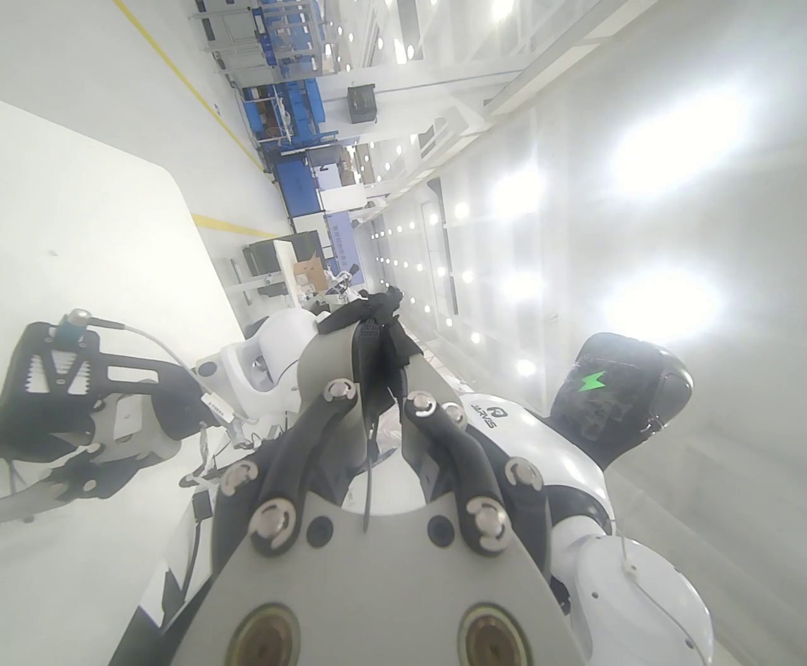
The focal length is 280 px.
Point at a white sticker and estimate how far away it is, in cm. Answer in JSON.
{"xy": [217, 403], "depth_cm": 24.6}
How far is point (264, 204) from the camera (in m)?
5.121
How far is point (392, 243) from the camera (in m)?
7.587
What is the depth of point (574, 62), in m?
3.979
